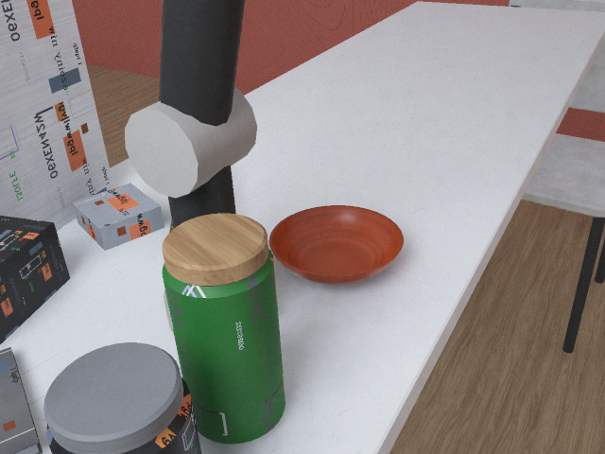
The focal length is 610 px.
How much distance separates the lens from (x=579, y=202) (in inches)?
57.71

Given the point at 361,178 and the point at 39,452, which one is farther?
the point at 361,178

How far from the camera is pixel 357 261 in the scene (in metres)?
0.615

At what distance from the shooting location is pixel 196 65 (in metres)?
0.402

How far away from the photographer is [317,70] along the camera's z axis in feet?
3.960

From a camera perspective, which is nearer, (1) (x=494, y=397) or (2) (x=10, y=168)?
(2) (x=10, y=168)

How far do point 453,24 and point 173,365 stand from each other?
4.495ft

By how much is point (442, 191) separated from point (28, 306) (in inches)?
18.87

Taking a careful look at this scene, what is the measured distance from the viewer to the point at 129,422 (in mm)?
300

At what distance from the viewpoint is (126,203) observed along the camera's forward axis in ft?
2.265

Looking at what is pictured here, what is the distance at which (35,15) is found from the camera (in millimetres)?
622

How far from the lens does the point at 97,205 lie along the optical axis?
27.14 inches

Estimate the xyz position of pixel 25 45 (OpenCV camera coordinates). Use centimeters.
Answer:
(-28.3, -18.4, 61.7)

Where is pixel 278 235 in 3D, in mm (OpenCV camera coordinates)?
(-25, 8, 626)

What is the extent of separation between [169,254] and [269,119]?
64.8 cm

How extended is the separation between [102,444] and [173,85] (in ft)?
0.773

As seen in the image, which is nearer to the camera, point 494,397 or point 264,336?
point 264,336
